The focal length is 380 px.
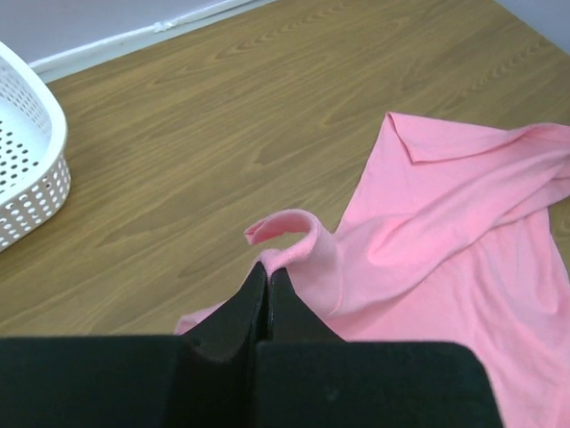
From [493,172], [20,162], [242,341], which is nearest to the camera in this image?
[242,341]

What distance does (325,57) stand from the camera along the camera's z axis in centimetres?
54.1

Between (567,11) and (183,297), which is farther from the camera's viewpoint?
(567,11)

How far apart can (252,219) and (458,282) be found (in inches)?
9.01

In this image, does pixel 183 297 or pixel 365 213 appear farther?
pixel 365 213

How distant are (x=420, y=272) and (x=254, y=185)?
201 millimetres

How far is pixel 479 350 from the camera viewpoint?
0.362 meters

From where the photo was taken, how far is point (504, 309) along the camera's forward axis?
383 mm

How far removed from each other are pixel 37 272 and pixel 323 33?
1.595ft

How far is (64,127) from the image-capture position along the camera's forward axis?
1.076ft

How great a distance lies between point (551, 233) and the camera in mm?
440

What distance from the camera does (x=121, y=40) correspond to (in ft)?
1.708

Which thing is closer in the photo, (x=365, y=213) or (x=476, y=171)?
(x=365, y=213)

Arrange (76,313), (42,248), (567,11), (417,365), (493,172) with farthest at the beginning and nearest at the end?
(567,11) > (493,172) > (42,248) > (76,313) > (417,365)

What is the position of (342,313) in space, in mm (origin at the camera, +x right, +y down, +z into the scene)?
(54, 93, 350)

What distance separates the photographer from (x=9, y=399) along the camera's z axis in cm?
3.0

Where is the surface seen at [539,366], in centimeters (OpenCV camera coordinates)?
(24.4, 14.6, 35.1)

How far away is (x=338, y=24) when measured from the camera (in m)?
0.580

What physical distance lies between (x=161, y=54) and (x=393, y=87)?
0.321m

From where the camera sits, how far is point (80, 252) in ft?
1.198

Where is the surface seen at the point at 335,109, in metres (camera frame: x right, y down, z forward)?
(0.067, -0.137, 0.495)

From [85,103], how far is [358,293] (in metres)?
0.386

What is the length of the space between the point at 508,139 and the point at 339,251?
292 mm
